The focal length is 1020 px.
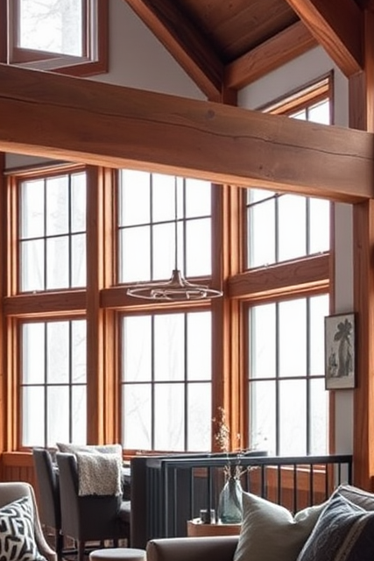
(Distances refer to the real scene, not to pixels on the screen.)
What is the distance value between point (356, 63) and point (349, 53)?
74mm

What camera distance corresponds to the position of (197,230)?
310 inches

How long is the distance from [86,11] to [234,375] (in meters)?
3.27

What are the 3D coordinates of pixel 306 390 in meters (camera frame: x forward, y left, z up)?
(6.85, -0.81, -0.74)

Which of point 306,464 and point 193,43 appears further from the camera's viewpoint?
point 193,43

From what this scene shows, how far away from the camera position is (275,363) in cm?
718

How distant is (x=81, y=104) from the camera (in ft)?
17.5

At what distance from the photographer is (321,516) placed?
3.75 m

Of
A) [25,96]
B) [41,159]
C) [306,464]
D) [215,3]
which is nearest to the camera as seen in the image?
[25,96]

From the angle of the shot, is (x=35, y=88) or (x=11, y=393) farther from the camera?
(x=11, y=393)

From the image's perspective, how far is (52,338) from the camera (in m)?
8.75

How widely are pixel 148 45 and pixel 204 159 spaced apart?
2.89m

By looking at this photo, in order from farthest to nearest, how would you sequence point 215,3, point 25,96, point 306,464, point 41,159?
1. point 41,159
2. point 215,3
3. point 306,464
4. point 25,96

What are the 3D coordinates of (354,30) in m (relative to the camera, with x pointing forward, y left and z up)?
(6.29, -1.00, 1.47)

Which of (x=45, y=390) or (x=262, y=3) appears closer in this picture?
(x=262, y=3)

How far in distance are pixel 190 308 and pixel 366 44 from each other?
2515 mm

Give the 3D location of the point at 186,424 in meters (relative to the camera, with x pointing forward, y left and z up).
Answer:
(7.80, 0.01, -1.11)

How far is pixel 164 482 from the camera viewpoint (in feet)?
18.7

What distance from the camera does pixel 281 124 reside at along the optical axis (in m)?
5.85

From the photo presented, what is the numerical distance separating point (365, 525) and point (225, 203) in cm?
434

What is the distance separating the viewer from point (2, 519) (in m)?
5.06

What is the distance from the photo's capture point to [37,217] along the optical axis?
8.85 meters

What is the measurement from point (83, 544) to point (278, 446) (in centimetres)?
156
